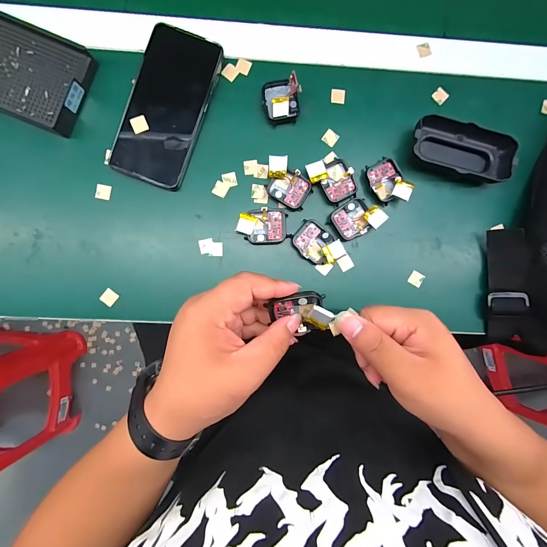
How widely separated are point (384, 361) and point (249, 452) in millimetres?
153

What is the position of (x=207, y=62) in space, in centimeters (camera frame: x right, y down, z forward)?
(-7.0, -22.3, 30.3)

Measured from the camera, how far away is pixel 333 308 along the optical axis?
12.87 inches

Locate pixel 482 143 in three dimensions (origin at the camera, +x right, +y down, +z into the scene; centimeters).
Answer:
(23.8, -14.8, 32.7)

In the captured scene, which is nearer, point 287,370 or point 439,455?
point 439,455

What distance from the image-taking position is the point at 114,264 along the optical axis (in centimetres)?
31.9

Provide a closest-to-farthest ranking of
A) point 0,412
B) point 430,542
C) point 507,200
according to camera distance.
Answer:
point 430,542 < point 507,200 < point 0,412

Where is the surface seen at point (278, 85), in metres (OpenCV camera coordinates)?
(0.005, -0.209, 0.319)

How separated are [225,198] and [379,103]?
8.27 inches

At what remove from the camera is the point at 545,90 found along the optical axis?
1.101 feet

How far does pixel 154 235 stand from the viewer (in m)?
0.322

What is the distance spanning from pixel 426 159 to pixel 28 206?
0.442 m

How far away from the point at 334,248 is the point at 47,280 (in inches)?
12.29

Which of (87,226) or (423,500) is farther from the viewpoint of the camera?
(87,226)

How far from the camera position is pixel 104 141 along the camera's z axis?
1.051ft

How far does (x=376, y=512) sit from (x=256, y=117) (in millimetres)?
380

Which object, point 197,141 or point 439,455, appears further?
point 197,141

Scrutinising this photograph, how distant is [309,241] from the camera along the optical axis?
0.320m

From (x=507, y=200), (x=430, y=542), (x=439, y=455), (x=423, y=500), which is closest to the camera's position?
(x=430, y=542)

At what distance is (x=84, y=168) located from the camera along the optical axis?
0.314 m

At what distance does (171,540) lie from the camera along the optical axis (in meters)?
0.201

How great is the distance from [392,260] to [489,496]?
21.7cm

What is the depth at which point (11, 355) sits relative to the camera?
30.46 inches
